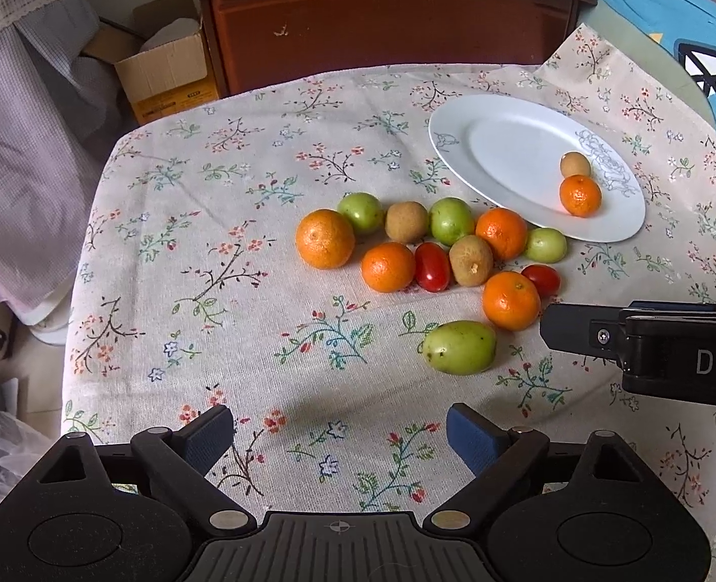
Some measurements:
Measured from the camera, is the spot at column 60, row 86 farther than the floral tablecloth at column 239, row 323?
Yes.
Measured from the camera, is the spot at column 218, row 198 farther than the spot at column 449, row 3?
No.
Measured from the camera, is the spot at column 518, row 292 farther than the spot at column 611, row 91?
No.
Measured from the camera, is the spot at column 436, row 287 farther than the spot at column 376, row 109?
No.
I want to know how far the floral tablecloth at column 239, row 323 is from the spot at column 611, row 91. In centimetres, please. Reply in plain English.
The Euclidean distance from the floral tablecloth at column 239, row 323 to the spot at column 611, row 91 measures 49.4 centimeters.
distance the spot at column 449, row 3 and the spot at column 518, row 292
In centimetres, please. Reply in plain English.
The direct distance between the spot at column 449, row 3 and the spot at column 518, row 292 works out to 35.1 centimeters.
